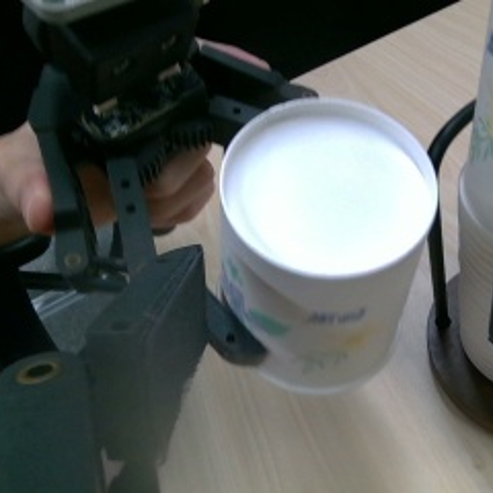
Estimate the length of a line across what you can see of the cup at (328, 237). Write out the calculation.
True size ≈ 9.0 cm
Edge pixels: (328, 99), (328, 391)
Apparent size = 391 − 99 = 292 px
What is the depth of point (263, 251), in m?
0.102
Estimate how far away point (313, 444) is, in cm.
23.0
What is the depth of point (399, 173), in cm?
11.5
